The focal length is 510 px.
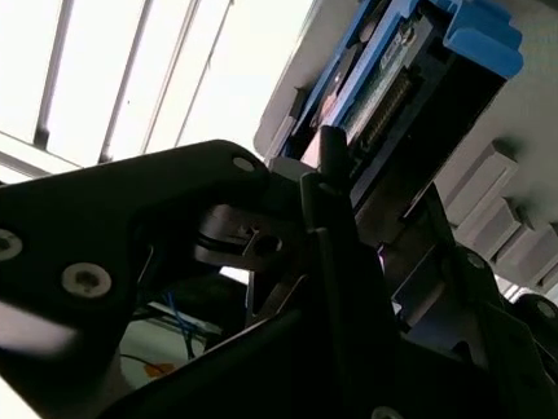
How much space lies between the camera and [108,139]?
0.324 metres

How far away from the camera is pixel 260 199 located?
0.366 feet

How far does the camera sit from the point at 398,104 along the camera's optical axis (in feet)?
0.417

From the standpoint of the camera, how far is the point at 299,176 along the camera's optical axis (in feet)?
0.411

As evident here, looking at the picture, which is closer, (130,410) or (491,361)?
(130,410)

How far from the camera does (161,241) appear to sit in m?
0.102

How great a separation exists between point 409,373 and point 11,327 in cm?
5.7

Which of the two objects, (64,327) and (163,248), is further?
(163,248)

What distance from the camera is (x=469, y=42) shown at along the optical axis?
0.106m

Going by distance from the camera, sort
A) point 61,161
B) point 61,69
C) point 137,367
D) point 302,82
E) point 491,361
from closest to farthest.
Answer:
point 491,361 → point 302,82 → point 61,69 → point 61,161 → point 137,367

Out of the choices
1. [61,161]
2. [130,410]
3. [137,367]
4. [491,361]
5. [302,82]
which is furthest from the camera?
[137,367]

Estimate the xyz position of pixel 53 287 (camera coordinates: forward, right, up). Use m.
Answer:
(0.070, -0.029, -0.010)

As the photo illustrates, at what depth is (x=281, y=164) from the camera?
0.423ft

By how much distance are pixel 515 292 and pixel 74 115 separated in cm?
30.5

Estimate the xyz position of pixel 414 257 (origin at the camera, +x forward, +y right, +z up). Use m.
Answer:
(0.128, 0.035, -0.012)

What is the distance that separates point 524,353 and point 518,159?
8.62 inches

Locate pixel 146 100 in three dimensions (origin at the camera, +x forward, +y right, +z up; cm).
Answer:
(30.5, -7.5, 6.3)

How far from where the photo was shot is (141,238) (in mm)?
92

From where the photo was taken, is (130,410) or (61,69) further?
(61,69)

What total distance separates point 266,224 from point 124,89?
22.5 centimetres

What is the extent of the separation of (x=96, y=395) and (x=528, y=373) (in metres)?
0.068

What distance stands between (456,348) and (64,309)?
0.072 meters

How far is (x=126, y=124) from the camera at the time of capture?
316 millimetres
